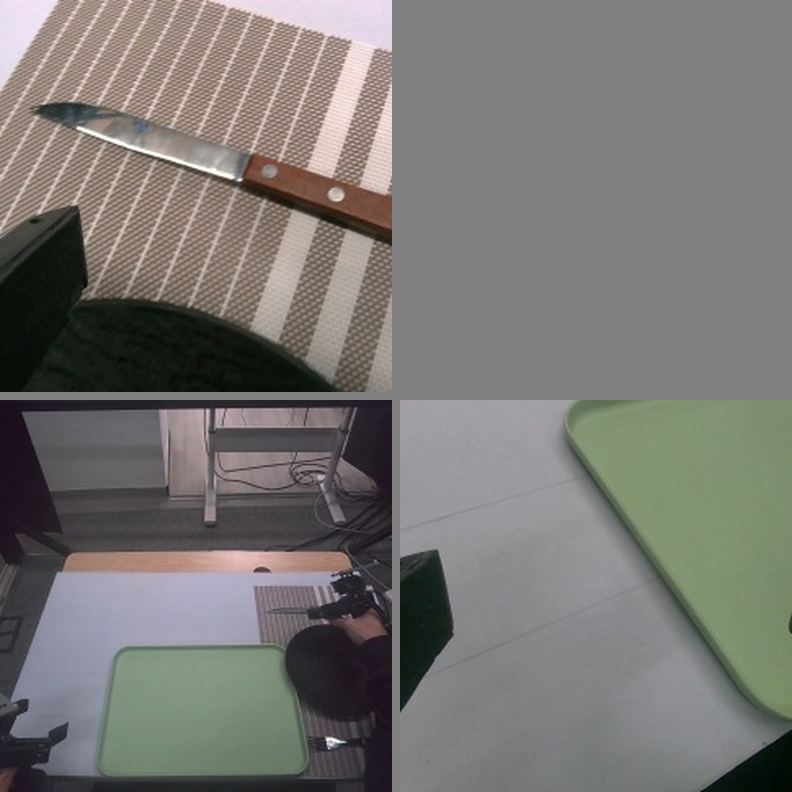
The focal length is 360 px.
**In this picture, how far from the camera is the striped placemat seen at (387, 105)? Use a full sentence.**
The striped placemat seen at (387, 105) appears at a camera distance of 0.15 m.

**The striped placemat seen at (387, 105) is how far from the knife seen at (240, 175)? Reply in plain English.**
Straight-line distance, the knife seen at (240, 175) to the striped placemat seen at (387, 105): 0.07 m.

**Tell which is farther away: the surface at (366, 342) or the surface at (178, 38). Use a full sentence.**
Between the surface at (366, 342) and the surface at (178, 38), the more distant from the lens is the surface at (178, 38).

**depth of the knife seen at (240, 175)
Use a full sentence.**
The camera is separated from the knife seen at (240, 175) by 0.14 m.

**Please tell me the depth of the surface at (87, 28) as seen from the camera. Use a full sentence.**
The camera is separated from the surface at (87, 28) by 0.19 m.

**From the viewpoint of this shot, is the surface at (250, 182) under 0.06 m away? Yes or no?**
No.

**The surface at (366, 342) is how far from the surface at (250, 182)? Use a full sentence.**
Taking depth into account, the surface at (250, 182) and the surface at (366, 342) are 0.07 m apart.

